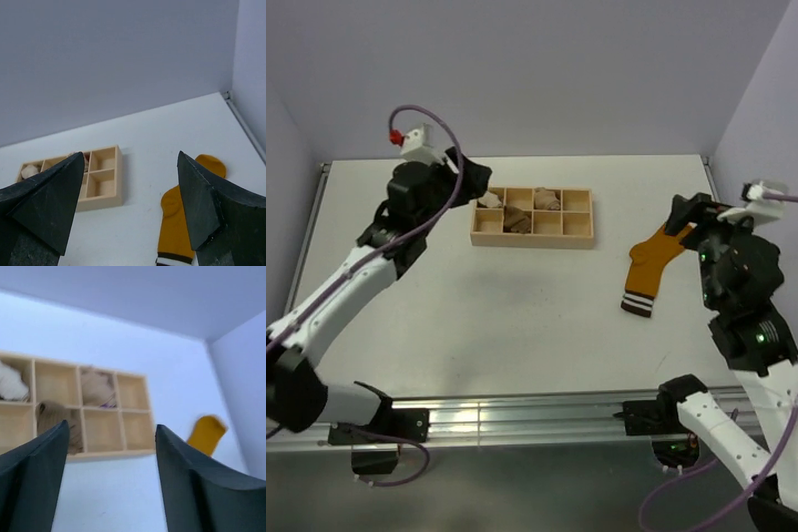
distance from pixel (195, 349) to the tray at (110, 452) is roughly 49.7 centimeters
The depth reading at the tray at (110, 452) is 40.5 centimeters.
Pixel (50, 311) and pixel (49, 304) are 1.4 centimeters apart.
